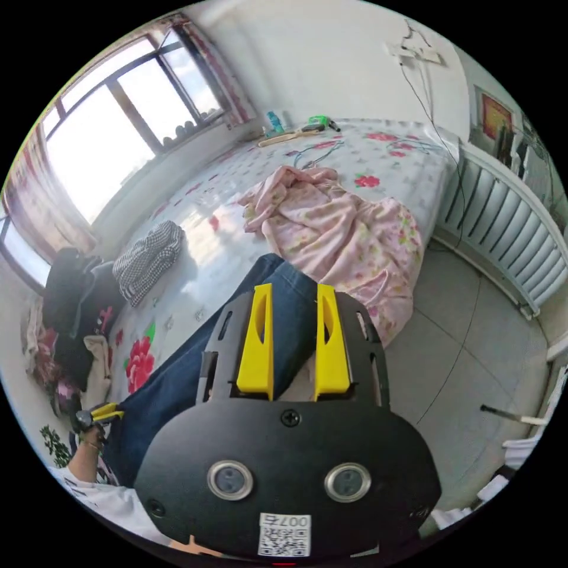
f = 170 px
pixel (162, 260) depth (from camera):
0.510 m.
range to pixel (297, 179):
0.473 m.
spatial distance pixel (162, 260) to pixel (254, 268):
0.430 m.
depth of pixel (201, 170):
1.315 m.
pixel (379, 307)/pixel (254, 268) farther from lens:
Pixel (254, 268).
